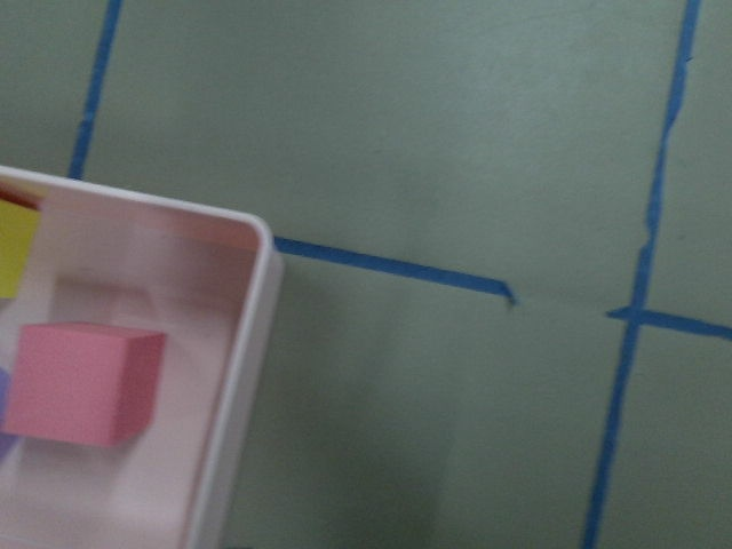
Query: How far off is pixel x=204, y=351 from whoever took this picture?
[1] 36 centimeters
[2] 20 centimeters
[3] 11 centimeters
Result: [1]
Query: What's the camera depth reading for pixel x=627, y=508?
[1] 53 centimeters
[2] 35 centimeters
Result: [2]
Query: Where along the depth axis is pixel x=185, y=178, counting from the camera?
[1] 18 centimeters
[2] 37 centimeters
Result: [2]
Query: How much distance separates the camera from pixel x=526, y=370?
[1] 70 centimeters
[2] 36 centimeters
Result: [2]
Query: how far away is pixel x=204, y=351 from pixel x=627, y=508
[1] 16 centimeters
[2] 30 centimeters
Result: [2]
